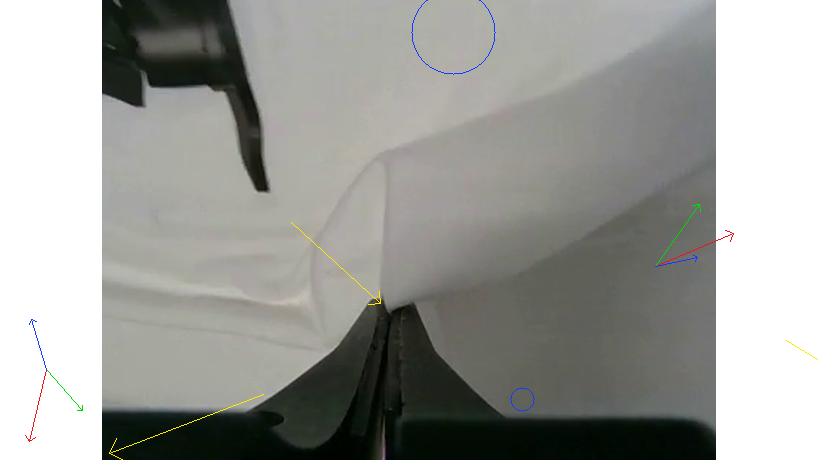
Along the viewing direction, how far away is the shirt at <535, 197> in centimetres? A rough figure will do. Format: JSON {"result_cm": 19}
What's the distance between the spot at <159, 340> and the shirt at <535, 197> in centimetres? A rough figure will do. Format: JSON {"result_cm": 19}
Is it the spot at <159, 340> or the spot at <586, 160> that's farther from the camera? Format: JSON {"result": "spot at <159, 340>"}
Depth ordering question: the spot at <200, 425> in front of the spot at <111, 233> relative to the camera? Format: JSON {"result": true}
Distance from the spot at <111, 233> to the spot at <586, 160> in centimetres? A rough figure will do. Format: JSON {"result_cm": 20}
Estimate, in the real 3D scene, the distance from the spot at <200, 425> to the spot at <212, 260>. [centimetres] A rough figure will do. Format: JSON {"result_cm": 22}
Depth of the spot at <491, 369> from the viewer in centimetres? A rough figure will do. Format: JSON {"result_cm": 22}
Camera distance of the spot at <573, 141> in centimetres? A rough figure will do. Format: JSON {"result_cm": 18}
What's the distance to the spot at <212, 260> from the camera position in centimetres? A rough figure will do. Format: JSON {"result_cm": 24}
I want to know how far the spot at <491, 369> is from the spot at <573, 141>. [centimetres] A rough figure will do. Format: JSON {"result_cm": 9}
